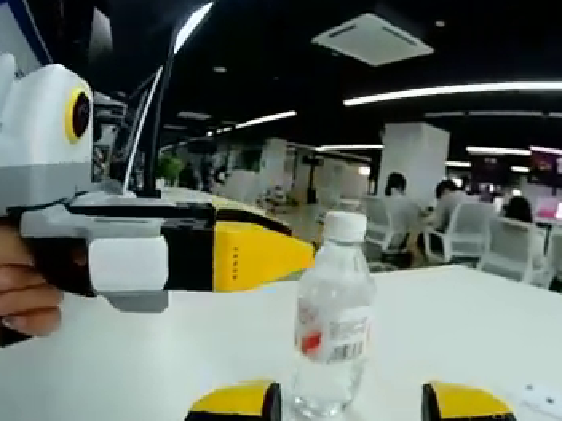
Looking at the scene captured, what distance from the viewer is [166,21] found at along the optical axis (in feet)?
2.092

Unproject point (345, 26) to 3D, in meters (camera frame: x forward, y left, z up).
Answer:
(3.153, -0.593, 1.954)

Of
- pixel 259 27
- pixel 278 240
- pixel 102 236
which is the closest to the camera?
pixel 102 236

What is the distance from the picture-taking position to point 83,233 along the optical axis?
0.388 feet

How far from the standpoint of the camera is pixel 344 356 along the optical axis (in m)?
0.244

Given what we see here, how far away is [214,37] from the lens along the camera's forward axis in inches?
162.21

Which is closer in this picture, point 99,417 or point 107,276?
point 107,276

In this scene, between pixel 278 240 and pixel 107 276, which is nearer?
pixel 107 276

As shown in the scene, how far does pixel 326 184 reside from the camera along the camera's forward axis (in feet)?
17.673

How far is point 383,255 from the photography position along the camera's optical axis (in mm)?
3839

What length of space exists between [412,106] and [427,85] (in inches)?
30.44

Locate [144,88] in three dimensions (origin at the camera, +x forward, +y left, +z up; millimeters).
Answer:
(682, 313, 271)

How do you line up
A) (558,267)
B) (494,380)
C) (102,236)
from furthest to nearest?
(558,267)
(494,380)
(102,236)

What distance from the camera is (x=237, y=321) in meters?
0.462

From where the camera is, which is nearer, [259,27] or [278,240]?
[278,240]

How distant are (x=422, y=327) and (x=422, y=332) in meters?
0.022

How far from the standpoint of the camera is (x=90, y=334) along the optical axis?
1.189 ft

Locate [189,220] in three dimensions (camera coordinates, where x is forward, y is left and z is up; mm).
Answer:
(143, 40, -4)

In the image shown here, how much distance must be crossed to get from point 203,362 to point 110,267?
0.870ft

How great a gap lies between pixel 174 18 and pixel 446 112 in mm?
5103

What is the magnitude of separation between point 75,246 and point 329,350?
198 millimetres

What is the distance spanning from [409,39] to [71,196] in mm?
3770

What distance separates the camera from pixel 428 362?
0.359 meters
